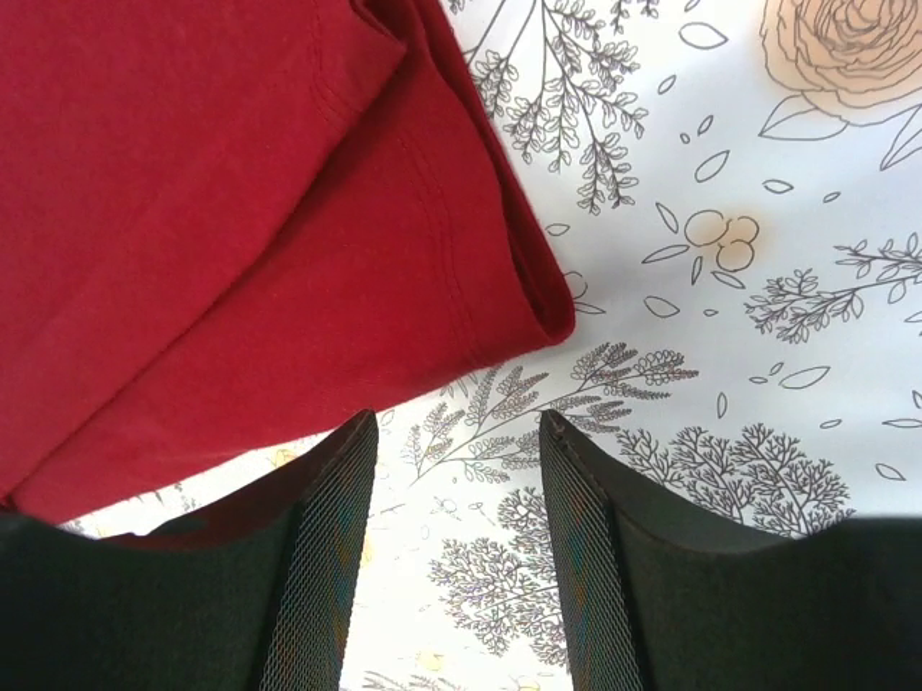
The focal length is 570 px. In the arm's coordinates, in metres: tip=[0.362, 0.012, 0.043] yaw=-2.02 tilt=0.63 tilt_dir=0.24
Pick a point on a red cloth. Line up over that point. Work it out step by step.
Red cloth: at (274, 233)
Spot straight below the gripper: (502, 375)
Offset right in the image ≈ -0.080 m
Offset up in the image ≈ 0.038 m
Image right, in the arm's axes = (cos(yaw), sin(yaw)) = (cos(-2.02), sin(-2.02)) = (-0.434, -0.901)
Image up, in the arm's axes = (-sin(yaw), cos(yaw)) = (0.901, -0.434)
Move = offset right × image right + offset up × image up = -0.080 × (-0.434, -0.901) + 0.038 × (0.901, -0.434) = (0.069, 0.056) m
New position = tip + move = (0.362, 0.012) + (0.069, 0.056) = (0.431, 0.068) m
Length of the move = √(0.069² + 0.056²) = 0.089 m
Lined up before the move (within 0.02 m)? 0.089 ≥ 0.02, so no
